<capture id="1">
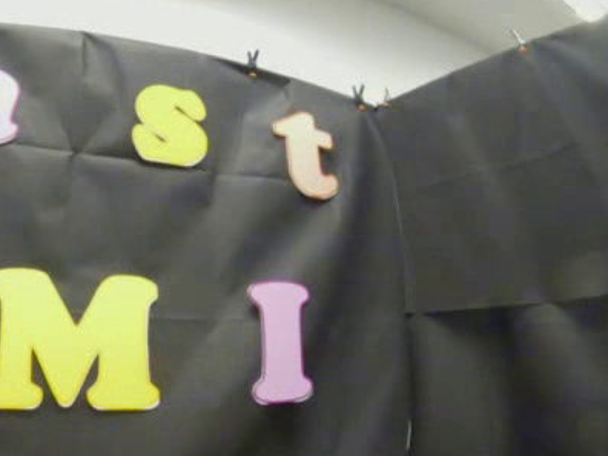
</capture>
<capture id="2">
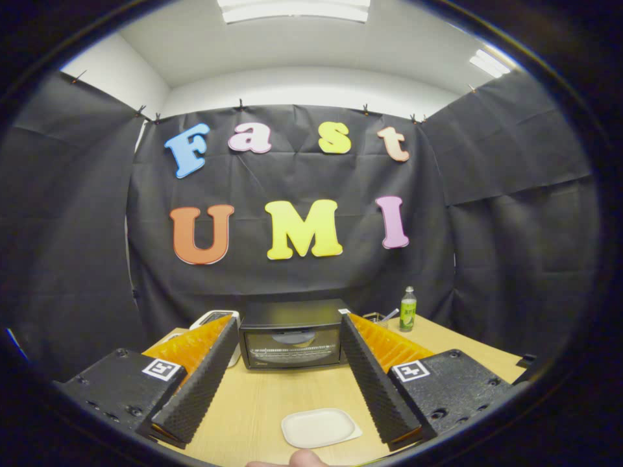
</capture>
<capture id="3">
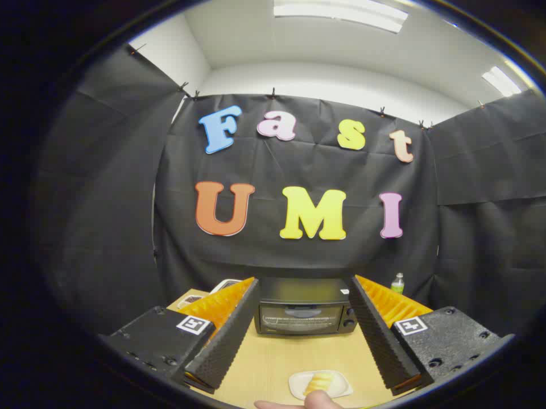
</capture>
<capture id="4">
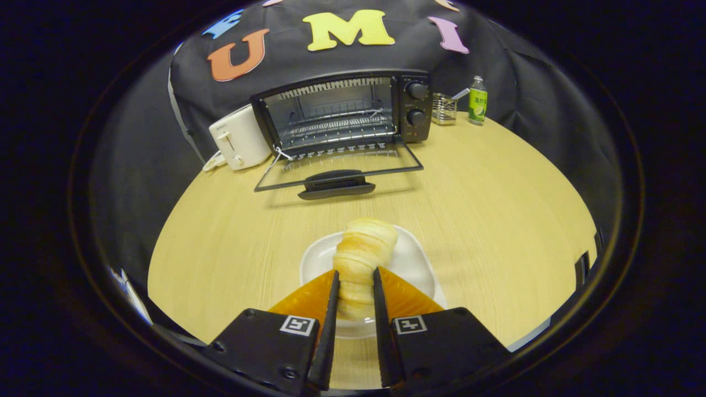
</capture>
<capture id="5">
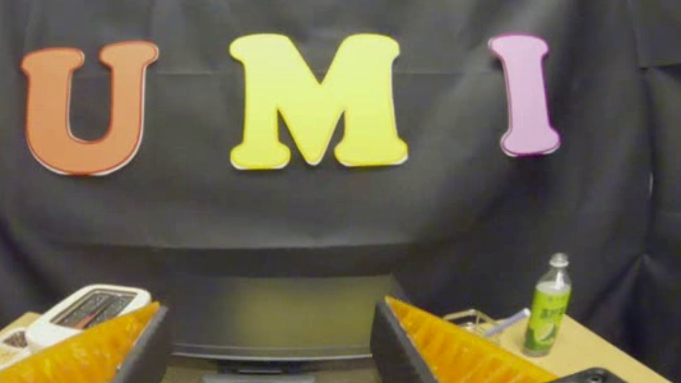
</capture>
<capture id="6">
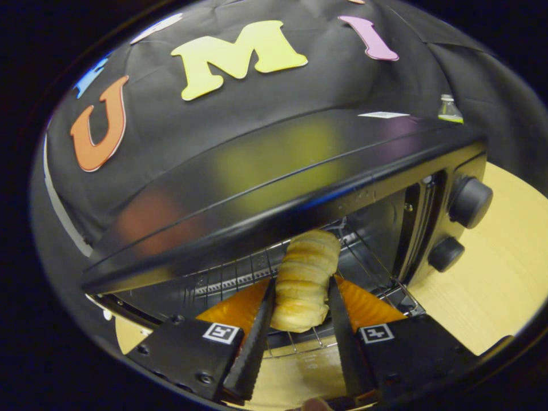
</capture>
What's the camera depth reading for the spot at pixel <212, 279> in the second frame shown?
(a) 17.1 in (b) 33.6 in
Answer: b
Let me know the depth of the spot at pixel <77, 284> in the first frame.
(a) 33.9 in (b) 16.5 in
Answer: a
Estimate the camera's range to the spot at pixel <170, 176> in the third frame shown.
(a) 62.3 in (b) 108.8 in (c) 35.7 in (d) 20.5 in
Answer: c
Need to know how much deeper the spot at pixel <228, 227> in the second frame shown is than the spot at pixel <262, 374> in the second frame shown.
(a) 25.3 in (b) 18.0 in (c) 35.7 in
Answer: b
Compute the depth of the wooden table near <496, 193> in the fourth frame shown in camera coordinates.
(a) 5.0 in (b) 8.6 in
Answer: b
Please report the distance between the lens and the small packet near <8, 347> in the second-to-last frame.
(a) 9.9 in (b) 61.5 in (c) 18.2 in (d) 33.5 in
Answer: c
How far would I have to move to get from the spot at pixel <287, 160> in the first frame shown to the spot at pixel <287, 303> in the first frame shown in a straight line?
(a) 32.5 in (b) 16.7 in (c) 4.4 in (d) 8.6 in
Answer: b
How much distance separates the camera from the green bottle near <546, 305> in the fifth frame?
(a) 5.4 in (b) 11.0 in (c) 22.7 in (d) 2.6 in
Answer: c
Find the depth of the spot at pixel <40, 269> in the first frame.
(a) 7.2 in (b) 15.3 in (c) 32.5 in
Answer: c
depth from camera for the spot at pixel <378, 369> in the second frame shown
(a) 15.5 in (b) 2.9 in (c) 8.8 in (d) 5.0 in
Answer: b
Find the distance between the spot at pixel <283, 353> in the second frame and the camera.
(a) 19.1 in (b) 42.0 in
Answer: a
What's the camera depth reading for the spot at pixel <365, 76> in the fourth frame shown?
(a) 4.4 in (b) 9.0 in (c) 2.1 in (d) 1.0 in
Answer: b
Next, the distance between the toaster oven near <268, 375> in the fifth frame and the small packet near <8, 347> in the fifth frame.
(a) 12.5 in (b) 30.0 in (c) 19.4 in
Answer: c
